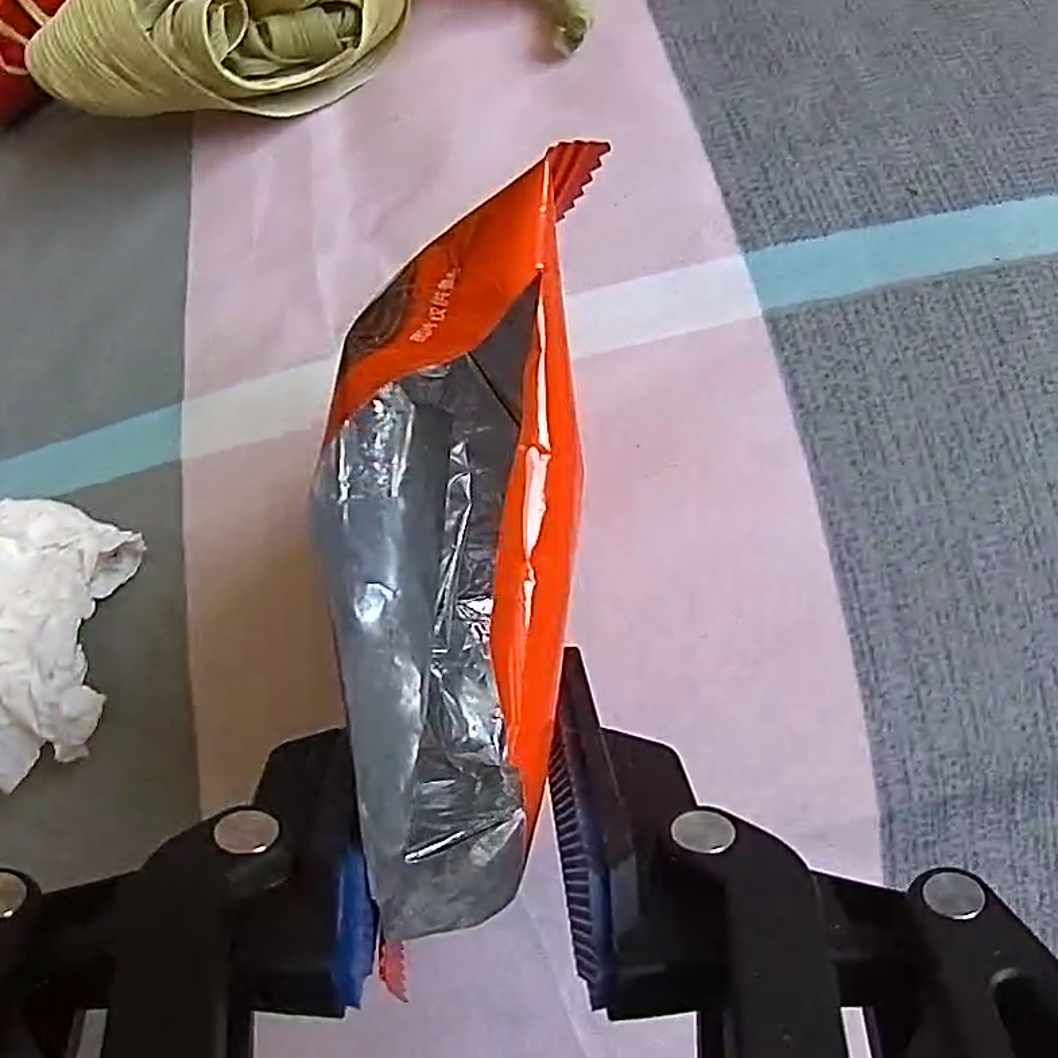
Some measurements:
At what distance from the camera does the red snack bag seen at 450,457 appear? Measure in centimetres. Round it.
8 centimetres
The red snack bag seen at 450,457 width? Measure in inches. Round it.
1 inch
